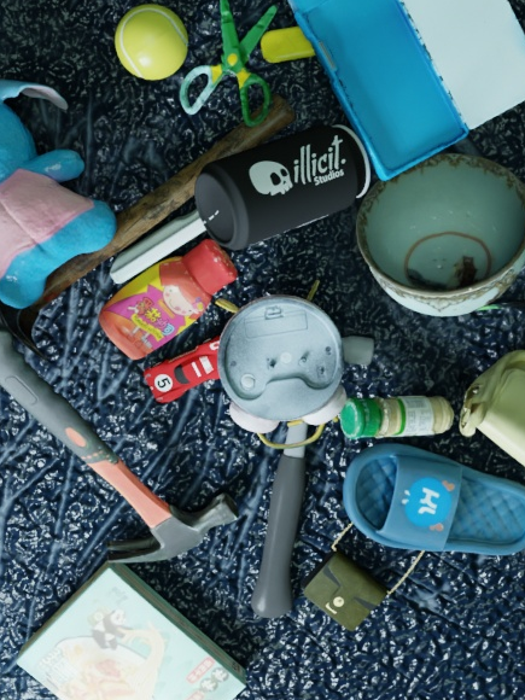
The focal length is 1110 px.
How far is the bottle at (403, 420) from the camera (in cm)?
108.3
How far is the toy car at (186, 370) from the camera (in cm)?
108.8
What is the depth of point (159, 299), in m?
1.030
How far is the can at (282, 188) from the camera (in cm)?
99.4
